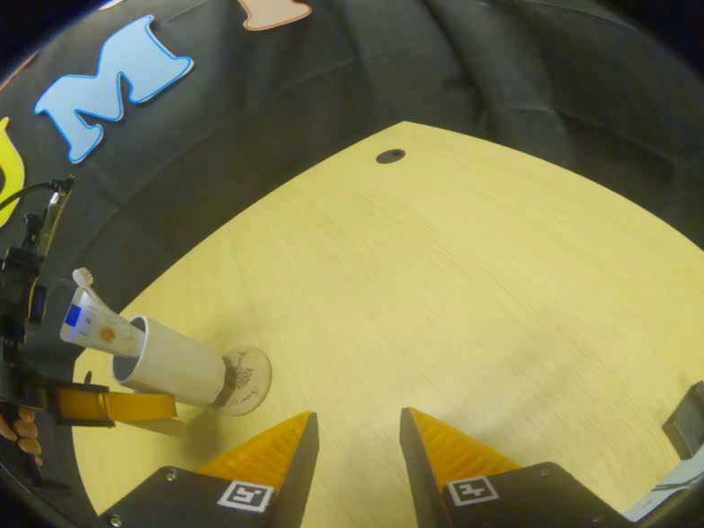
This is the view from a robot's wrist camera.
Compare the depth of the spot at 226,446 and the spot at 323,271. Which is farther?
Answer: The spot at 323,271
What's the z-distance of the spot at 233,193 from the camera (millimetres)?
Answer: 582 millimeters
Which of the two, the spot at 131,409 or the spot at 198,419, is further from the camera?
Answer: The spot at 198,419
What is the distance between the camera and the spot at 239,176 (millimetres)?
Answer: 569 millimeters
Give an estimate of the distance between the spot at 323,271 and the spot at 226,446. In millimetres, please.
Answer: 237 millimeters
